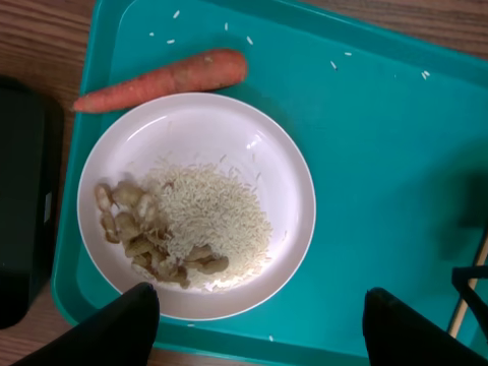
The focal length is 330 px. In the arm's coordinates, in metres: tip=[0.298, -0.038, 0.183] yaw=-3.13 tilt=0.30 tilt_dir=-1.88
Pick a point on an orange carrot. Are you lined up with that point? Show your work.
Orange carrot: at (165, 83)
Spot straight below the gripper: (239, 187)
Error right in the image ≈ -0.053 m
Error up in the image ≈ 0.079 m
Image right, in the arm's axes = (cos(yaw), sin(yaw)) = (cos(-3.13), sin(-3.13)) = (-1.000, -0.012)
Image up, in the arm's axes = (-sin(yaw), cos(yaw)) = (0.012, -1.000)
Move = error right × image right + error up × image up = -0.053 × (-1.000, -0.012) + 0.079 × (0.012, -1.000) = (0.054, -0.078) m
New position = tip + move = (0.298, -0.038) + (0.054, -0.078) = (0.352, -0.116) m
Length of the move = √(0.054² + (-0.078)²) = 0.095 m
Lined up (within 0.02 m)? 0.095 ≥ 0.02, so no
